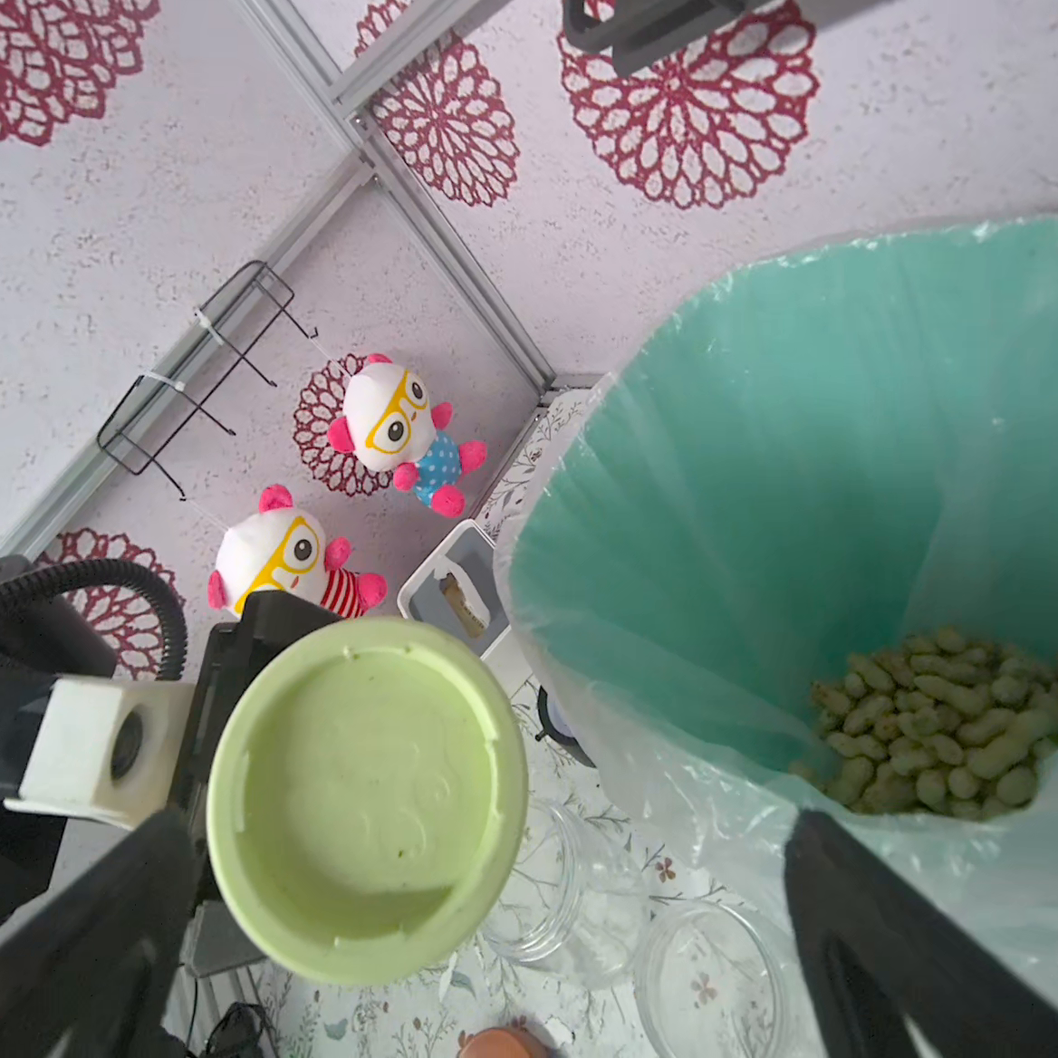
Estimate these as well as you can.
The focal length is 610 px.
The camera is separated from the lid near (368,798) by 14.7 cm.
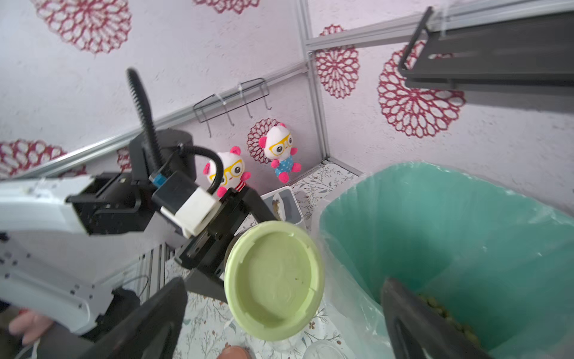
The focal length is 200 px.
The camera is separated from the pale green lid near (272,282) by 15.0 cm.
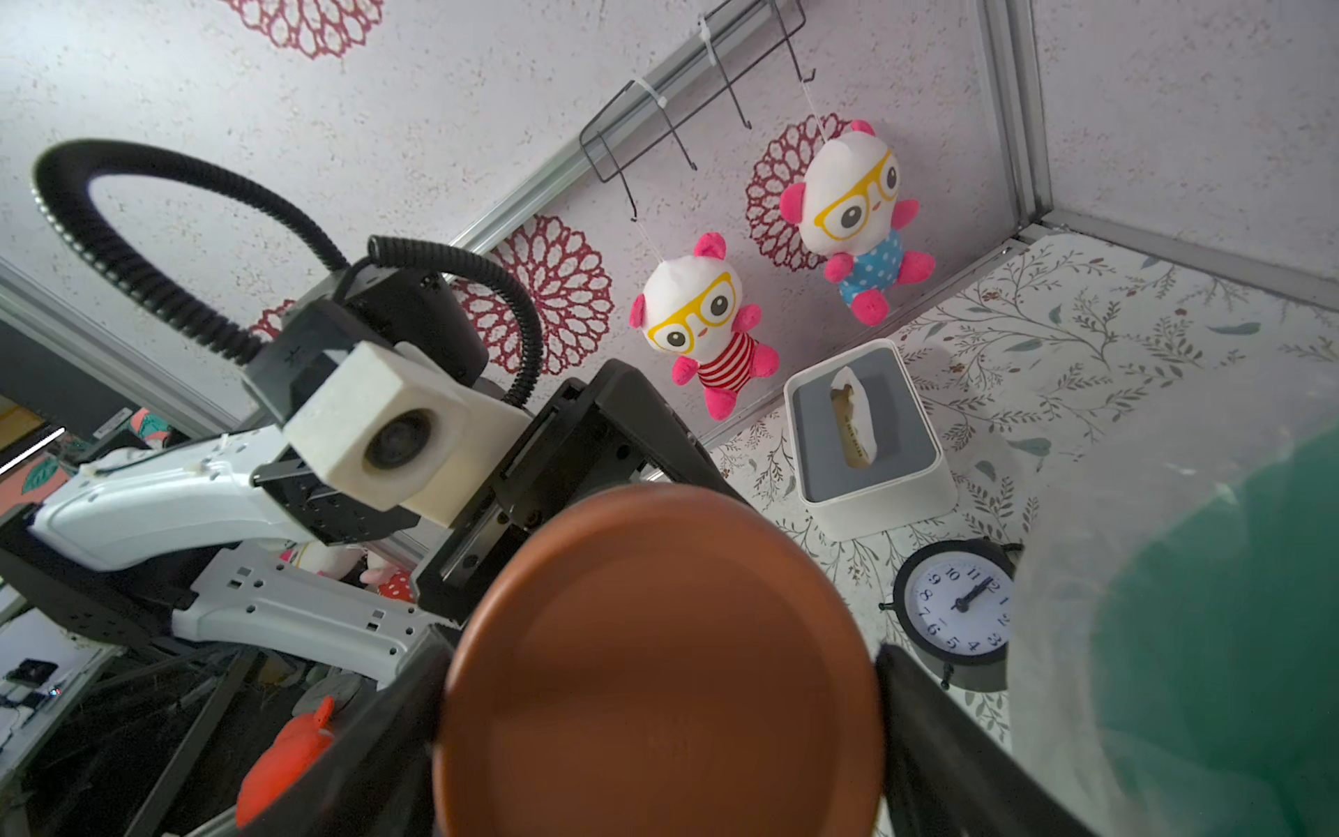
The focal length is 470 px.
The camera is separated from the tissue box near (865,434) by 44.6 cm.
